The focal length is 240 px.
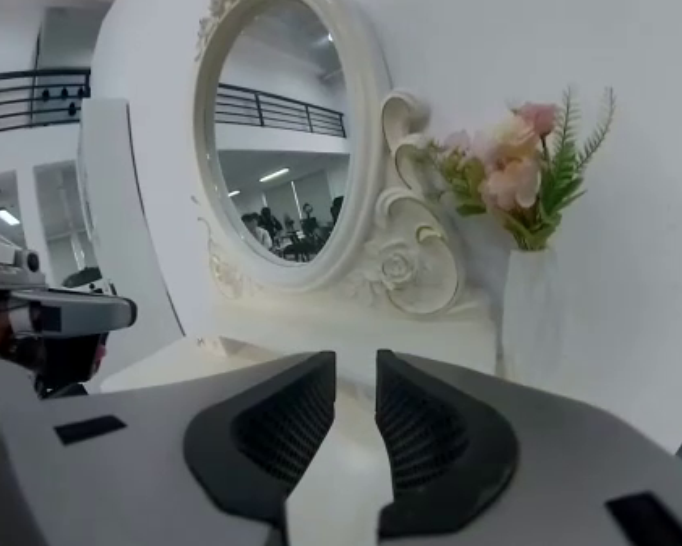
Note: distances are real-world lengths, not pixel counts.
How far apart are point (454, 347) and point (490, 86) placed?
33.5 cm

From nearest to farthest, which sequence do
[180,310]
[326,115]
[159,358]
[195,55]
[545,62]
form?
[545,62], [326,115], [195,55], [159,358], [180,310]

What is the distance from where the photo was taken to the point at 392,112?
0.260m

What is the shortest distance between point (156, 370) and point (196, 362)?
12.9 cm

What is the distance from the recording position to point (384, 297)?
386 millimetres

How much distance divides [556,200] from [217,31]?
69.3cm

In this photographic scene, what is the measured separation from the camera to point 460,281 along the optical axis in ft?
1.000

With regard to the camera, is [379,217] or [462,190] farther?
[379,217]

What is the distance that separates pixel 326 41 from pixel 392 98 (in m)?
0.186

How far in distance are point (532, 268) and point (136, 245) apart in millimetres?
1462

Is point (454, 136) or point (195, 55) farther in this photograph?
point (195, 55)

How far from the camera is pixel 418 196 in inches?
11.60

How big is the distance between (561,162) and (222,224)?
0.641 metres

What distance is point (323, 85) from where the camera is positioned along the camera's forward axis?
32.9cm

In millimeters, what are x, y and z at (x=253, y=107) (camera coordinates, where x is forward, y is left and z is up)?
(438, 195, 347)

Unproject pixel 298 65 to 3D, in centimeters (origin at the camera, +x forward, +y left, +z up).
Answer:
(33.9, 8.2, 36.4)

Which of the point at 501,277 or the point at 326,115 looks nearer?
the point at 501,277

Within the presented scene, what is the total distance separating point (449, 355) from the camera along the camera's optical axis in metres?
0.283

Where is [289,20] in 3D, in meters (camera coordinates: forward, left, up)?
(0.303, 0.106, 0.456)

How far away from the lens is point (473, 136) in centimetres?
20.2

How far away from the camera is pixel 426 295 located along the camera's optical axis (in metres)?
0.342

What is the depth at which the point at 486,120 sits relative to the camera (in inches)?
9.28

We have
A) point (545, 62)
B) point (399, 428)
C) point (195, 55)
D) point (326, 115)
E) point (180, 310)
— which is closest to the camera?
point (399, 428)
